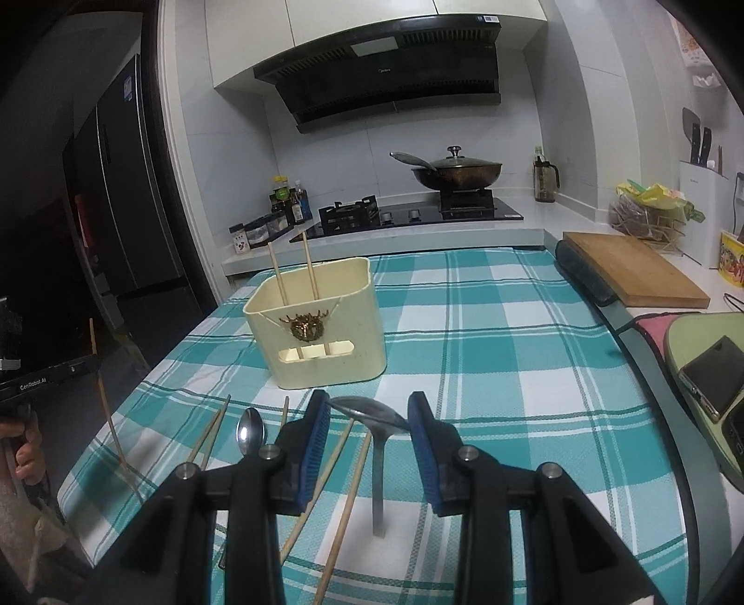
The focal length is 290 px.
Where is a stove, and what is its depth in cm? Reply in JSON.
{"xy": [458, 206], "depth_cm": 86.8}
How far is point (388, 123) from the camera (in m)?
1.03
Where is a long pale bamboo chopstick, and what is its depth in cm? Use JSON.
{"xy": [331, 559], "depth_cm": 17.5}
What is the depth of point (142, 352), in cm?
137.4
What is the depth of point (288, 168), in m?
1.24
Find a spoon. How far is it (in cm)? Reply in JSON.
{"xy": [378, 417], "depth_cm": 12.2}
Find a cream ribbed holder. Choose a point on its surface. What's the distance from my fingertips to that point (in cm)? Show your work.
Where the fingertips would meet: pixel (369, 400), depth ≈ 12.9 cm
Cream ribbed holder: pixel (352, 324), depth ≈ 32.4 cm
Ahead = object depth - fingertip depth = 32.4 - 12.9 = 19.5 cm
Right of the fingertips ≈ -1.8 cm
Down from the fingertips ≈ -3.4 cm
Straight-line distance = sqrt(ahead^2 + right^2 + down^2) = sqrt(19.5^2 + (-1.8)^2 + (-3.4)^2) = 19.9 cm
